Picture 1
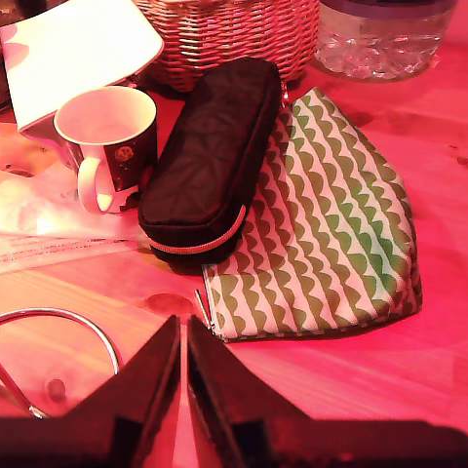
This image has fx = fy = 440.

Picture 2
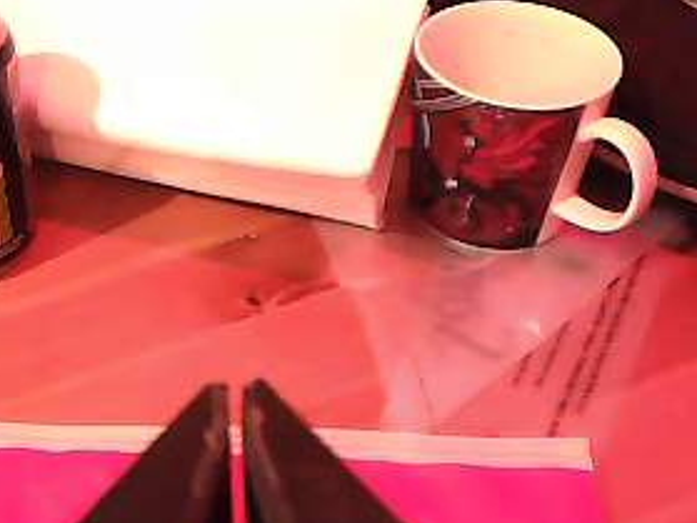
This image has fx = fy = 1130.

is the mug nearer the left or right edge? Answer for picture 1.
left
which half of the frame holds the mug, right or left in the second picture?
right
